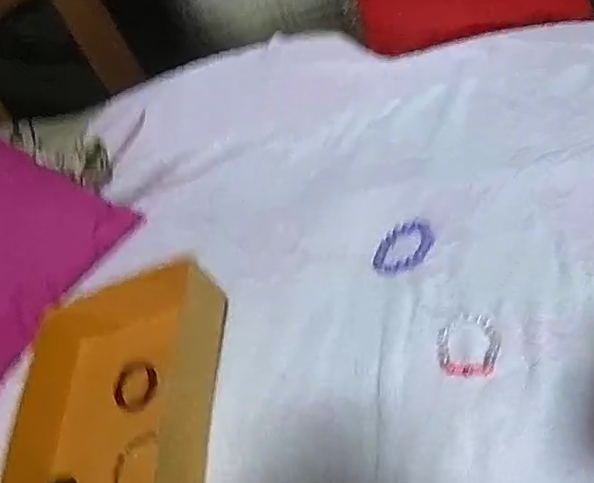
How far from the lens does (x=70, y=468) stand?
0.465 m

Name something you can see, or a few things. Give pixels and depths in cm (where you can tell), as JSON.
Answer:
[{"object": "orange jewelry box", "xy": [96, 457], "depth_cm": 45.8}, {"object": "purple bead bracelet", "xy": [404, 247]}, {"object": "pale pink cloth", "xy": [559, 165], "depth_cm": 48.9}]

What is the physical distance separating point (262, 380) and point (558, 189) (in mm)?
308

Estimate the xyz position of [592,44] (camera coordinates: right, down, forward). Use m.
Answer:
(0.392, -0.302, 0.678)

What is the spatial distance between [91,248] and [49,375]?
0.236 metres

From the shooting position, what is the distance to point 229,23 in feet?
4.003

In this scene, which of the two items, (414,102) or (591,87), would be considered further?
(414,102)

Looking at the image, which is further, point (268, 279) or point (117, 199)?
point (117, 199)

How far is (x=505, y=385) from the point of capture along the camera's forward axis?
346 millimetres

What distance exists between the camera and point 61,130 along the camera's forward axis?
1030 mm

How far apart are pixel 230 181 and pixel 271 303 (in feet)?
0.893

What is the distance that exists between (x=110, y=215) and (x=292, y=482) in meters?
0.516

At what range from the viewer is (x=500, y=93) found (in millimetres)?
638

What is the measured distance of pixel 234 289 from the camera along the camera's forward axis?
0.546 meters

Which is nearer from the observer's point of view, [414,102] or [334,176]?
[334,176]

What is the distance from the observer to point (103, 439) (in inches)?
18.38

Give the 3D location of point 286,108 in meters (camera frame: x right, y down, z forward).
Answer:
(-0.019, -0.193, 0.797)

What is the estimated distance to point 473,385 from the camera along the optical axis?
35.7 cm
